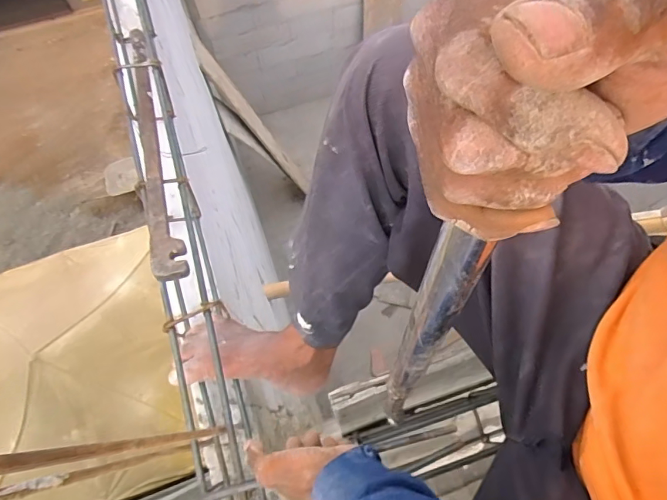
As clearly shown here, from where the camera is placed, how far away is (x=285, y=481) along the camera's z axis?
417 mm

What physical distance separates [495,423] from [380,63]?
1.705ft

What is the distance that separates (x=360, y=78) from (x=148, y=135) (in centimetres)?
39.0

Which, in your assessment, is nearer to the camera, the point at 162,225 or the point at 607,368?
the point at 607,368

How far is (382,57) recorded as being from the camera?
0.34 metres

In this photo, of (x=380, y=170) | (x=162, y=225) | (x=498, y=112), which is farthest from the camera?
(x=162, y=225)

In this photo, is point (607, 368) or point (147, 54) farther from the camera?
point (147, 54)

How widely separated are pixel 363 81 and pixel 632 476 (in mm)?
332

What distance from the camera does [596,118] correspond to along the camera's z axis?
10.9cm

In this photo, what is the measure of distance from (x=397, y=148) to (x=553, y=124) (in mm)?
265

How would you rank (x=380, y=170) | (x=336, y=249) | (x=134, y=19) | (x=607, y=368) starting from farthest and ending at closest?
(x=134, y=19) → (x=336, y=249) → (x=380, y=170) → (x=607, y=368)

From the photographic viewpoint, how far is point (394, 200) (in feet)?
1.34

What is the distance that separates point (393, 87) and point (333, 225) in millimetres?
159

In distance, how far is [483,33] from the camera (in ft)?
0.36

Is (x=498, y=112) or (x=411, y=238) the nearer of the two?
(x=498, y=112)

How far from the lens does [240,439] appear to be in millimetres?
641

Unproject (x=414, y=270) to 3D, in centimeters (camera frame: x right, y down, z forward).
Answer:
(7.3, 1.9, 41.9)

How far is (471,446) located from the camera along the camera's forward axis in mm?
627

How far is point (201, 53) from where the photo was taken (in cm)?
263.5

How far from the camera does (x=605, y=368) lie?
33.5 centimetres

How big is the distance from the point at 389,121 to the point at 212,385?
48.0cm

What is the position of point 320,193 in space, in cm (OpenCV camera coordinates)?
(-1.3, -5.5, 45.5)

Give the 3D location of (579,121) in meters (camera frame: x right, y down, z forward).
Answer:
(0.058, -0.030, 0.109)
